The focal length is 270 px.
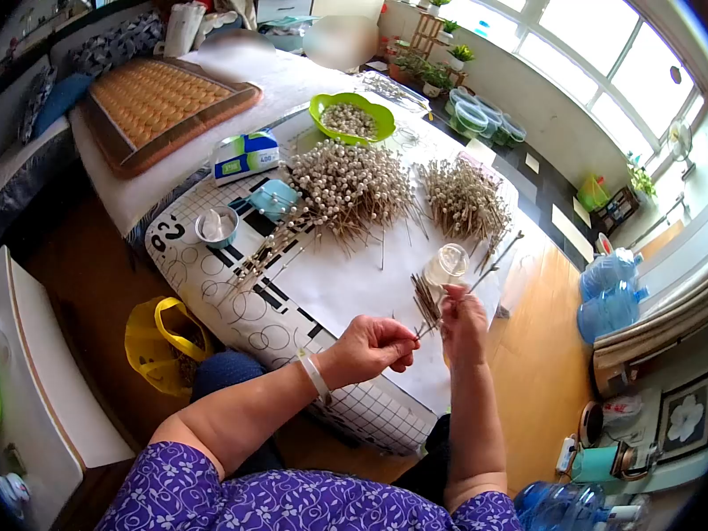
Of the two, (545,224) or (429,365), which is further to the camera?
(545,224)

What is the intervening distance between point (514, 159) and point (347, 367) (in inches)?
88.44

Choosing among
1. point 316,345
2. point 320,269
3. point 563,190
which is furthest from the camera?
point 563,190

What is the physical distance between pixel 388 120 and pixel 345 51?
1443 mm

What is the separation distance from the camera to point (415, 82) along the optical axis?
6.163 feet

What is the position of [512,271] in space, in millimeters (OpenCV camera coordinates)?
(587, 24, 883)

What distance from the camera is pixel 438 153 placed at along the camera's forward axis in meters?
0.74

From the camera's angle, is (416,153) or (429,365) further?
(416,153)

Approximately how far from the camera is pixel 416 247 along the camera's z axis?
1.801 ft

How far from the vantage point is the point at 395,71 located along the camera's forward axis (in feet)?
5.75

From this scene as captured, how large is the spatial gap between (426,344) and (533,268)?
755 millimetres

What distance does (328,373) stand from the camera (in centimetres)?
28.5

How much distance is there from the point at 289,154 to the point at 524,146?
93.17 inches

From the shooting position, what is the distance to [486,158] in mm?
1654

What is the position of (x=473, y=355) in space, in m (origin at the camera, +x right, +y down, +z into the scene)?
(0.166, 0.125, 0.335)

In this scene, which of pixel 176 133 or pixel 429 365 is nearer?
pixel 429 365

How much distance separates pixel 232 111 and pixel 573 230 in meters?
2.25

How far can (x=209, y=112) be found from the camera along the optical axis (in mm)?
571

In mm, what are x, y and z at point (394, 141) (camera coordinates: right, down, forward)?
(119, -353, 716)

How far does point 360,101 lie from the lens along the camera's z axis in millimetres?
703

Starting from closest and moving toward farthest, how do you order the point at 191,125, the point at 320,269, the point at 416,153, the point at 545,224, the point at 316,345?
the point at 316,345
the point at 320,269
the point at 191,125
the point at 416,153
the point at 545,224

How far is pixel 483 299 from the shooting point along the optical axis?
54.2 cm

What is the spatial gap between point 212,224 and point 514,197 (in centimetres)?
88.8
